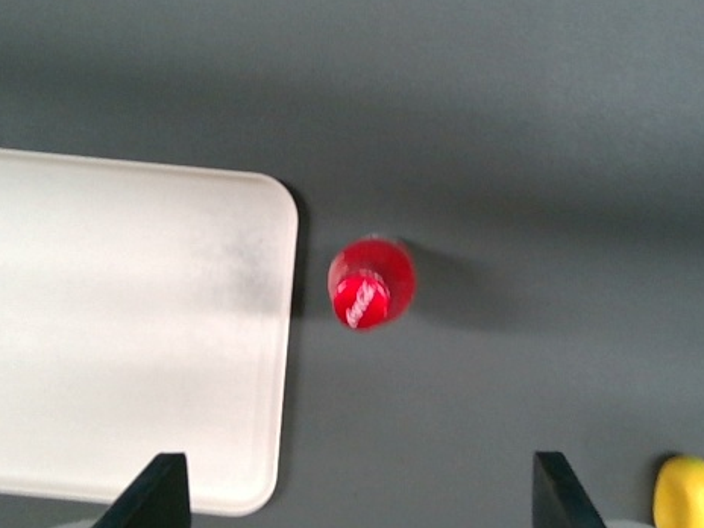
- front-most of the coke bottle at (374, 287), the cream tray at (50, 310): coke bottle
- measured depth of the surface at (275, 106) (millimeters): 450
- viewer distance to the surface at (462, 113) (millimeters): 441
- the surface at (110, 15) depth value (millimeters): 453
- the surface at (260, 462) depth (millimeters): 470
